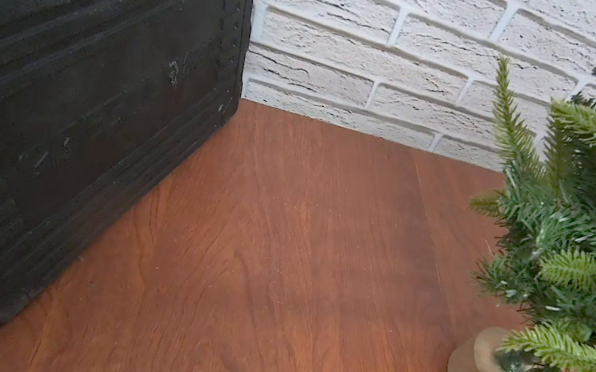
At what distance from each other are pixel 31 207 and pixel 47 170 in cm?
2.5

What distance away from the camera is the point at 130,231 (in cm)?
37.9

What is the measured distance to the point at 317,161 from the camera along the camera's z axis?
51.3 centimetres

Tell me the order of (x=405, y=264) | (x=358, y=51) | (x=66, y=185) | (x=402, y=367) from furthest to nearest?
1. (x=358, y=51)
2. (x=405, y=264)
3. (x=402, y=367)
4. (x=66, y=185)

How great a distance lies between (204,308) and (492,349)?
27.6cm

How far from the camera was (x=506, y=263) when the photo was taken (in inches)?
9.13

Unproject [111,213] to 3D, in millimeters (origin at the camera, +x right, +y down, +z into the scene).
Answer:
(-158, 26, 348)

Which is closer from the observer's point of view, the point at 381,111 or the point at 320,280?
the point at 320,280

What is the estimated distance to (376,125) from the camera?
610 mm

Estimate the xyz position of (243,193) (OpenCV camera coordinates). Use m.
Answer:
(-0.059, 0.011, 0.444)

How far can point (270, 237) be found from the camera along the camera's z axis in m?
0.415

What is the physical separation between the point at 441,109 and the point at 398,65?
3.92 inches

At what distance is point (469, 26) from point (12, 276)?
0.544 meters

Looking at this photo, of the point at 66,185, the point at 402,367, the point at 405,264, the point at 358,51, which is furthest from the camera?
the point at 358,51

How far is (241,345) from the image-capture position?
330 millimetres

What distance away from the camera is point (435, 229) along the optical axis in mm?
486

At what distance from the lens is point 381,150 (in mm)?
565

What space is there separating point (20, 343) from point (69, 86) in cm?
18.6

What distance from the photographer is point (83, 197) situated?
307 millimetres

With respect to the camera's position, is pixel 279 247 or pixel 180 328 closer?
pixel 180 328

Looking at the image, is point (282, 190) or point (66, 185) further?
point (282, 190)

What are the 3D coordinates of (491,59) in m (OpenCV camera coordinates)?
(0.274, -0.163, 0.539)
